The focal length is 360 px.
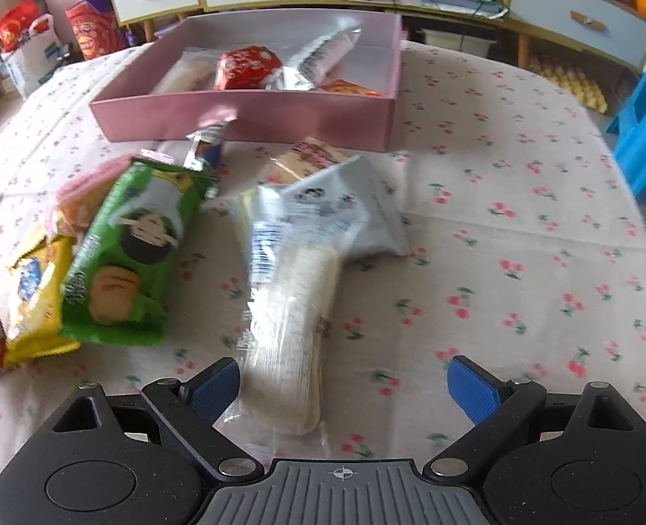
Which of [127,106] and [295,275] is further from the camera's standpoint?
[127,106]

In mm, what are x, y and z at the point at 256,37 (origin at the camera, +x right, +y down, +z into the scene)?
(-80, -258, 351)

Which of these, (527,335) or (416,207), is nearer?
(527,335)

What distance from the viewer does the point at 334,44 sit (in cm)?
29.4

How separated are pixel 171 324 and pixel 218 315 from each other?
0.027m

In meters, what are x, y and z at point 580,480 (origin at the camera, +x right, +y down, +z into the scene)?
(0.044, 0.037, 0.041)

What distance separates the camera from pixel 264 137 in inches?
9.80

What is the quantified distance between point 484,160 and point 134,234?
0.229m

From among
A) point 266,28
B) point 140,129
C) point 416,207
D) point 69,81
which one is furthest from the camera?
point 69,81

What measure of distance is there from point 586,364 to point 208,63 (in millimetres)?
389

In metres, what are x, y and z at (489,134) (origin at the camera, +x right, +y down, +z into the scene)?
(0.131, -0.104, 0.253)

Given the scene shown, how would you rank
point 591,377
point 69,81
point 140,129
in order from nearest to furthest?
point 591,377 < point 140,129 < point 69,81

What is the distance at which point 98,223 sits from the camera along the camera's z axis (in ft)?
0.511

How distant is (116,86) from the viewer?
0.855 ft

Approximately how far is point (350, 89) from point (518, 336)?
8.76 inches

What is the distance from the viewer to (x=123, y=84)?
0.881 ft

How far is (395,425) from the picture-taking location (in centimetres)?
14.3

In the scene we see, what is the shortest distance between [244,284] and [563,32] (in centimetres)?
109.1

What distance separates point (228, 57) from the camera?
10.51 inches

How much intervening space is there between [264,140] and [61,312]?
17.9 cm

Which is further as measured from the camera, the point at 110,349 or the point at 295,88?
the point at 295,88

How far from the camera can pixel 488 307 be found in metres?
0.172

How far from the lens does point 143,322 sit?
0.152 m
